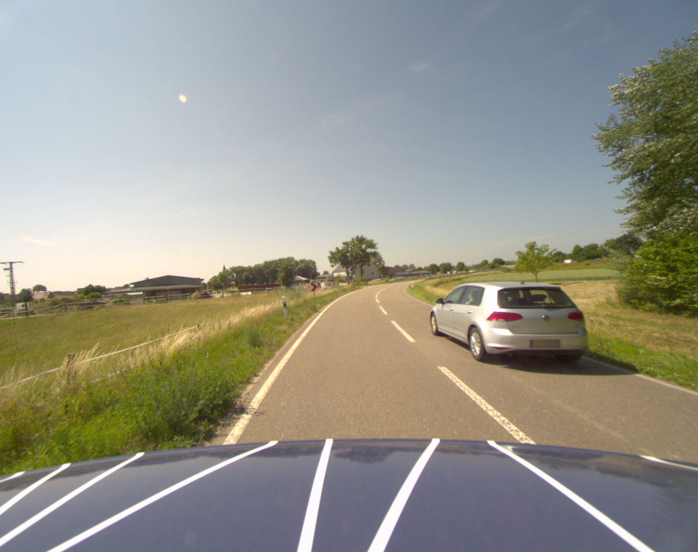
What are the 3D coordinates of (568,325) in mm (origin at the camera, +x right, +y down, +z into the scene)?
(2452, 563, 3726)

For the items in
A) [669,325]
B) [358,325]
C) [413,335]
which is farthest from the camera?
[358,325]

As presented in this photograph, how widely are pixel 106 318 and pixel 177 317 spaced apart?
11.6m

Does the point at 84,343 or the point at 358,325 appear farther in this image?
the point at 84,343

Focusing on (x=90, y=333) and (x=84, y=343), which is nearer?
(x=84, y=343)

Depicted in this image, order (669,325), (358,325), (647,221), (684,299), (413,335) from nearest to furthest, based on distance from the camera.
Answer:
(669,325) → (413,335) → (358,325) → (684,299) → (647,221)

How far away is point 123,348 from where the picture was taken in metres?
13.5

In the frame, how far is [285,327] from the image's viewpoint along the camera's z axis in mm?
10717

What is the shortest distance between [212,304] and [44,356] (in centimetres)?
3117

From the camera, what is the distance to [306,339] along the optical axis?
8.61 m

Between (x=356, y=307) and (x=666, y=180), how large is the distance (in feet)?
46.9

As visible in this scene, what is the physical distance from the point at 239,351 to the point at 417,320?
711 centimetres

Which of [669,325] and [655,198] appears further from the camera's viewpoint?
[655,198]

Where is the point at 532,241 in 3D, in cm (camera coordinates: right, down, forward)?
(2626, -488, 4774)

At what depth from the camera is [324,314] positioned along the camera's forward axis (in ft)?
47.4

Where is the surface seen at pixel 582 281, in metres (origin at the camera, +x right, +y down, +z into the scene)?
(33.36, 0.80, 47.95)

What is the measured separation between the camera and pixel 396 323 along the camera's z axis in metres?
11.4

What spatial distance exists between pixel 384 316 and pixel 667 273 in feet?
40.9

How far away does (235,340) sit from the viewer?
31.7ft

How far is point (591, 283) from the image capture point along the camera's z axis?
142ft

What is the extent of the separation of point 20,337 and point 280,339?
81.3 ft

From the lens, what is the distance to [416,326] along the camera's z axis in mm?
10703

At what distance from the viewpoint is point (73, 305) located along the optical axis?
52040 millimetres
